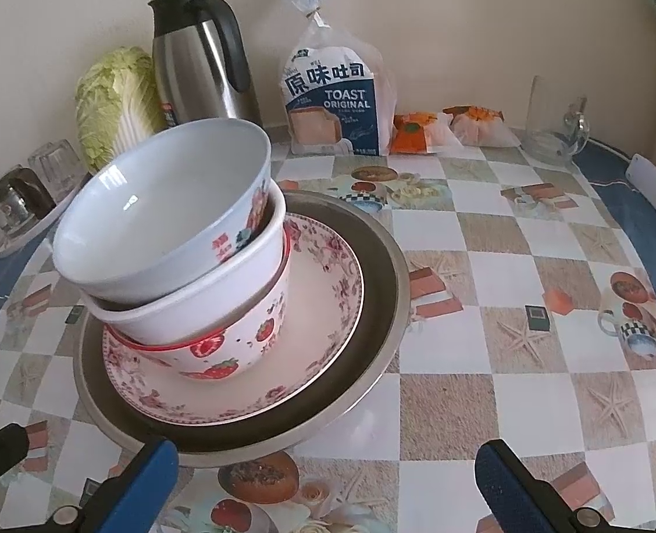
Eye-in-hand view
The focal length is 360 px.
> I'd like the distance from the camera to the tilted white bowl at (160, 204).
18 cm
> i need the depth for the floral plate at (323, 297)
24 cm
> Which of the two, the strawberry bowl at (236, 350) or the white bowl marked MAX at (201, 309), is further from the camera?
The strawberry bowl
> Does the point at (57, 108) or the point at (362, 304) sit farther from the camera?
The point at (57, 108)
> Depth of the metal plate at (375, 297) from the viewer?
21 cm
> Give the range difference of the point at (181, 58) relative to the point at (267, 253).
21 cm
